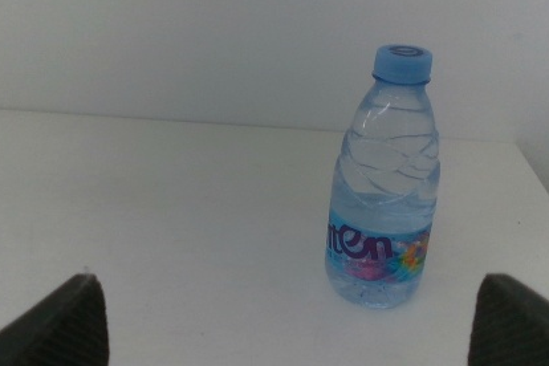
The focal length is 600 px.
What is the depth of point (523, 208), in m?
0.515
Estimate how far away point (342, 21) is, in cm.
59.9
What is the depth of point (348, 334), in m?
0.367
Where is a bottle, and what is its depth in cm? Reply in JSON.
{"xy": [386, 165], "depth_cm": 34.6}
